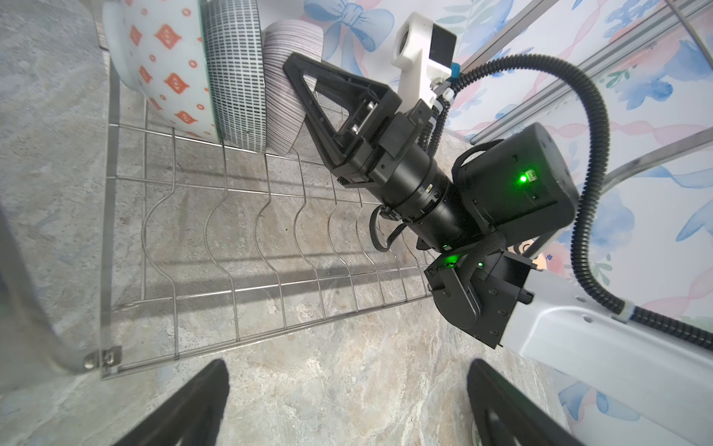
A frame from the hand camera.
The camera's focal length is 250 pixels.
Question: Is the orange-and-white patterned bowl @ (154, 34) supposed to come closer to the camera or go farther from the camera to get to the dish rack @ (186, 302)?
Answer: Farther.

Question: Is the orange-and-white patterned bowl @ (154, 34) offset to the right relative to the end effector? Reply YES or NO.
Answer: NO.

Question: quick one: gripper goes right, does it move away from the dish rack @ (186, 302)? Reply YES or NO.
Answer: YES.

